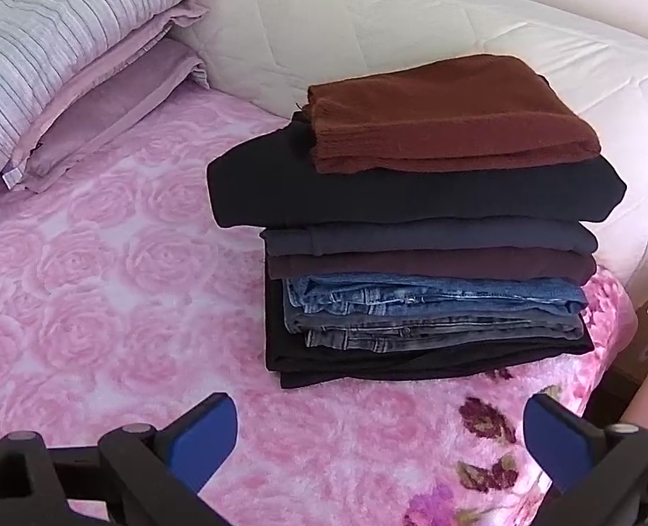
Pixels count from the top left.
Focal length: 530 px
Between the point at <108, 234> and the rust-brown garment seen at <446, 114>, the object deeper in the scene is the point at <108, 234>.
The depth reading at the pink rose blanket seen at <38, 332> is 23.3 inches.
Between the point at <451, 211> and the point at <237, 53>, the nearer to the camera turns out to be the point at <451, 211>.
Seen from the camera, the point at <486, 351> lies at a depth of 20.3 inches.
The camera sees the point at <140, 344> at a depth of 22.8 inches.
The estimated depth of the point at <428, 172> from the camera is 17.1 inches.
